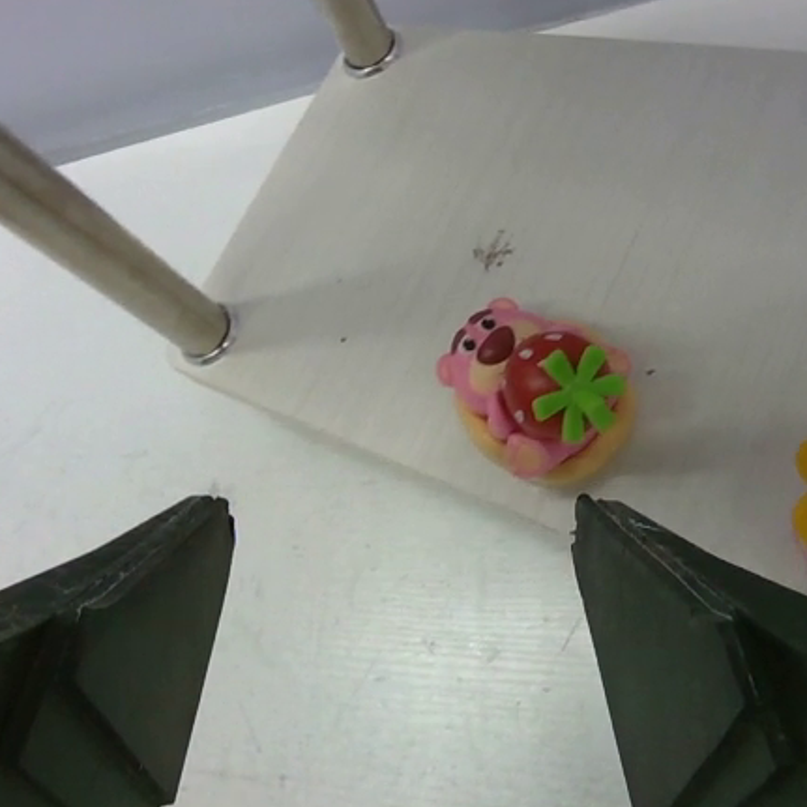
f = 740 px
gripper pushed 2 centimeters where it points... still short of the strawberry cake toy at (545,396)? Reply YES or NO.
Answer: YES
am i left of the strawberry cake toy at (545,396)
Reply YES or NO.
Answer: YES
